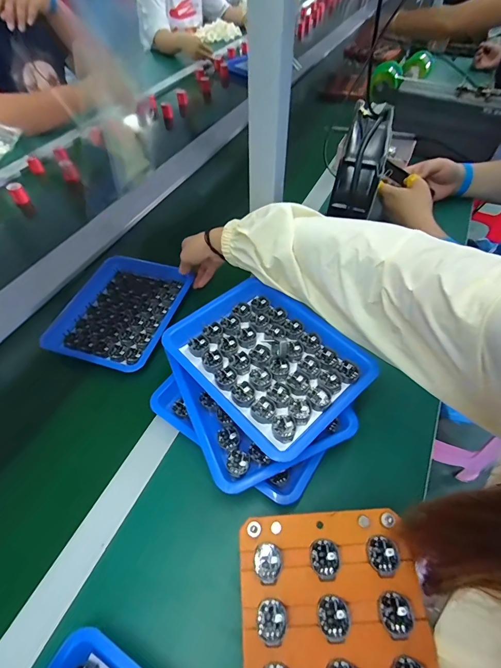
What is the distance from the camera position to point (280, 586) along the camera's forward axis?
0.950ft

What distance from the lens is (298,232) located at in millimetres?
392

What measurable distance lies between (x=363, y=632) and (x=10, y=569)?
1.830 feet

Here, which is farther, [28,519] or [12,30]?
[12,30]

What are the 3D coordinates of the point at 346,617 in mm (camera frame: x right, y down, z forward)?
(78, 230, 276)

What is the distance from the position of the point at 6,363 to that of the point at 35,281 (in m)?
0.187

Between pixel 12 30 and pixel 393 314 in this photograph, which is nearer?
pixel 393 314

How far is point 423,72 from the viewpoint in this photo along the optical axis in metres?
0.923

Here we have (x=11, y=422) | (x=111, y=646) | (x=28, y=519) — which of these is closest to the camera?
(x=111, y=646)

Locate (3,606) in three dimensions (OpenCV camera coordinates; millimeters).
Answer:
(-364, 402, 501)

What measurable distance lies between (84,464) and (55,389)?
0.172 meters

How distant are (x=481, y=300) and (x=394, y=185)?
514mm

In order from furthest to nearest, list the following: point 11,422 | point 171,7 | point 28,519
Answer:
point 171,7 > point 11,422 > point 28,519

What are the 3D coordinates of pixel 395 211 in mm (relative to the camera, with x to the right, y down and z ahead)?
(283, -240, 663)

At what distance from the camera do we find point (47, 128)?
101.0 cm

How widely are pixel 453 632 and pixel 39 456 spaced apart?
701mm

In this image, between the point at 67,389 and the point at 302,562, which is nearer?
the point at 302,562

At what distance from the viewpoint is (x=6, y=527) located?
0.571 m

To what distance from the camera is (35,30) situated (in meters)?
1.048

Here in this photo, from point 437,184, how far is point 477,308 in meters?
0.603

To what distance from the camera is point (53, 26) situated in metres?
1.055

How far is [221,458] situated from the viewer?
0.372 m

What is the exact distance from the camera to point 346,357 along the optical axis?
41.4 cm
